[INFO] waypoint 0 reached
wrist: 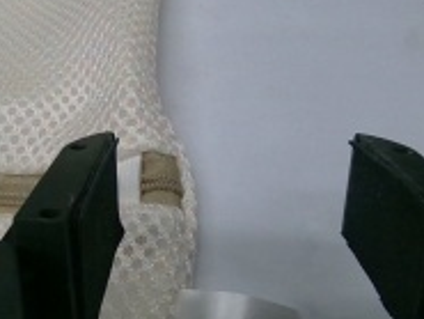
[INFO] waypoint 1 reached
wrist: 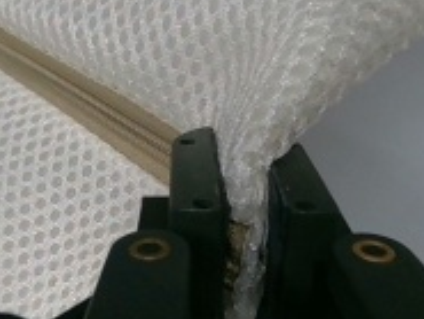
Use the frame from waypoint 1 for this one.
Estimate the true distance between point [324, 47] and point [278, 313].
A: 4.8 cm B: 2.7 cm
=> A: 4.8 cm
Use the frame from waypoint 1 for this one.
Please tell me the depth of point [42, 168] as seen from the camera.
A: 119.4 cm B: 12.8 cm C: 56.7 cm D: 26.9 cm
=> B: 12.8 cm
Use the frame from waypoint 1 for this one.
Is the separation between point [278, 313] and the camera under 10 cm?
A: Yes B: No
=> A: Yes
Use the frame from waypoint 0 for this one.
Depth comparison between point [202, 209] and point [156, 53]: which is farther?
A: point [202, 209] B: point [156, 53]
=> B: point [156, 53]
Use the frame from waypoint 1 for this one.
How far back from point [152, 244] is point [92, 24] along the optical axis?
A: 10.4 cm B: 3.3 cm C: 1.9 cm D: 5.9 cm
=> D: 5.9 cm
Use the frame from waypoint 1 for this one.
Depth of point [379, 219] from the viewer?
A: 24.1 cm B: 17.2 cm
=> B: 17.2 cm
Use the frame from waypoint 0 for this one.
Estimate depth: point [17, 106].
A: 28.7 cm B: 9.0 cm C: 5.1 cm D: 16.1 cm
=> D: 16.1 cm
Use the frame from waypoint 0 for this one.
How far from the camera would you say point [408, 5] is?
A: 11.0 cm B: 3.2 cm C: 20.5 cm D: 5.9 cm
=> C: 20.5 cm
